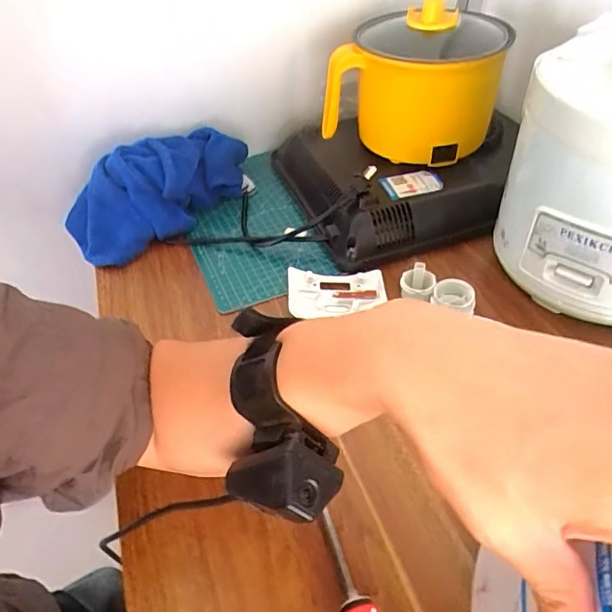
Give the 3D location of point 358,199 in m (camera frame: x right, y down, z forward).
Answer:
(0.057, -0.115, 0.543)

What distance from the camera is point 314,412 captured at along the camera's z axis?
9.93 inches

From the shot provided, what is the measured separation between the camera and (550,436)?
0.159 m

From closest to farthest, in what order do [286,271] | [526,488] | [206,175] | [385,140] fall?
[526,488] → [286,271] → [206,175] → [385,140]

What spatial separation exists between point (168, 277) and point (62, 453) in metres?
0.324

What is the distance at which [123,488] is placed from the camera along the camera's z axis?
0.391 meters

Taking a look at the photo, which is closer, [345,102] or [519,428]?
[519,428]

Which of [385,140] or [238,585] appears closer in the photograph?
[238,585]

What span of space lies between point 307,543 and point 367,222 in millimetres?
337

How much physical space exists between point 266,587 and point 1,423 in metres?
0.196

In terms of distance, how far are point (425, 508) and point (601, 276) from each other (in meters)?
0.236

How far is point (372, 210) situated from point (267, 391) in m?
0.343

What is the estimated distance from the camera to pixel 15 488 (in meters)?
0.291

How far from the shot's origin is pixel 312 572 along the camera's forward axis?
0.337 m

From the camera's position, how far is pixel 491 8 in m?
0.593

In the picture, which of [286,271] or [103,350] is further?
[286,271]

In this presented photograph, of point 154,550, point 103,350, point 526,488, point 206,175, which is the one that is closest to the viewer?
point 526,488

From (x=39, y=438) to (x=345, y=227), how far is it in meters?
0.375

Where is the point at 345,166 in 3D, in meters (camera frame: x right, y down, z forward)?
(0.045, -0.161, 0.581)

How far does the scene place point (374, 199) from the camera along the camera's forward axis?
0.544 metres

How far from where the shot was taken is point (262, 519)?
362 millimetres

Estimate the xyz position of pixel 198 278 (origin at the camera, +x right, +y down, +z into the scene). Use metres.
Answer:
(-0.120, -0.031, 0.561)

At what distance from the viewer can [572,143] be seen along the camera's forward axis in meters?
0.405
